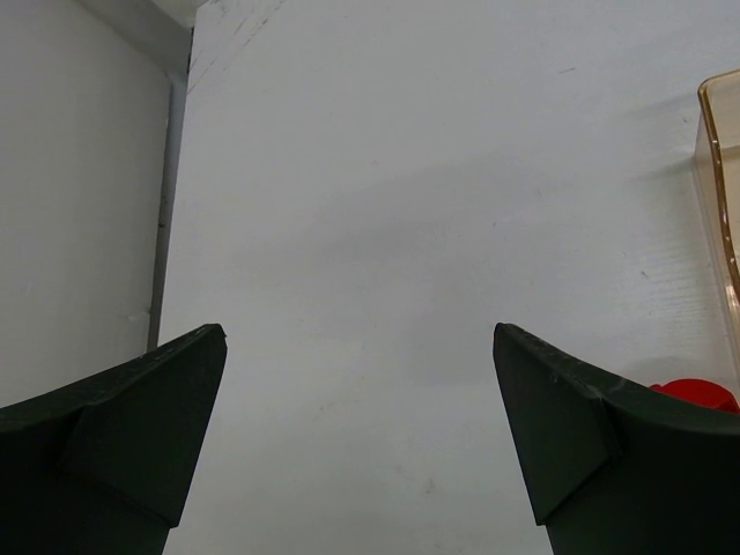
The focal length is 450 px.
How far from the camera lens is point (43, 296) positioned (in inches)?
17.41

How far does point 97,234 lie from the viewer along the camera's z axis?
1.644 ft

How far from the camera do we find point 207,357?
0.448ft

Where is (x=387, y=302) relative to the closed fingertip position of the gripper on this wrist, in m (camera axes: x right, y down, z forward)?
(0.016, -0.003, 0.177)

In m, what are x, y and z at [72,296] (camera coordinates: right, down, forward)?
(-0.314, 0.013, 0.467)

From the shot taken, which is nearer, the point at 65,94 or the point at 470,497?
the point at 470,497

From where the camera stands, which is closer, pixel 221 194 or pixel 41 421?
pixel 41 421

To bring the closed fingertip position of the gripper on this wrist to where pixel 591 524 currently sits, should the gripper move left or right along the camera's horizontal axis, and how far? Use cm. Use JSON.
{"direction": "right", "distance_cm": 4.7}

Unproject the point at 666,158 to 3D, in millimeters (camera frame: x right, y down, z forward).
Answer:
(169, -72, 257)

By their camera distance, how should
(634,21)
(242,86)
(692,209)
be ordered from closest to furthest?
(692,209) → (634,21) → (242,86)

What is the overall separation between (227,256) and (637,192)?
1.102ft

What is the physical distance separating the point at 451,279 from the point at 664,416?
23.8 centimetres

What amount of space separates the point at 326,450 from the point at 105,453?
253mm

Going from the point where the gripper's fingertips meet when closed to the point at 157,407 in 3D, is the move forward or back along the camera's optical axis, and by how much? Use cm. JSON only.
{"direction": "back", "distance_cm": 4.4}

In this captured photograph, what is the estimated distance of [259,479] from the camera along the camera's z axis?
0.346 meters

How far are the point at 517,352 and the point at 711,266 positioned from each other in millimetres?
178

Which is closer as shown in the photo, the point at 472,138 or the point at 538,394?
the point at 538,394

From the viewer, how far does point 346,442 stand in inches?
12.47

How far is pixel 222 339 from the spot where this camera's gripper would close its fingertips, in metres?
0.045

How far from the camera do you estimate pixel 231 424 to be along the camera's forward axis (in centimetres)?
37.3

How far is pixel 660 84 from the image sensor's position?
269mm

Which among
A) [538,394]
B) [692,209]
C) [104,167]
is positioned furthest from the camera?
[104,167]

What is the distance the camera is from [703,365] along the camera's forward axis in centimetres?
22.6

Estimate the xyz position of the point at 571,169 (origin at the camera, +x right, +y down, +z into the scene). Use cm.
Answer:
(12.5, -7.2, 28.3)

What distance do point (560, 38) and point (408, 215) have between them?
15.9 centimetres

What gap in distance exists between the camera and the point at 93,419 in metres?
0.082

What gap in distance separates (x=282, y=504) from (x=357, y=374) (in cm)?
11.2
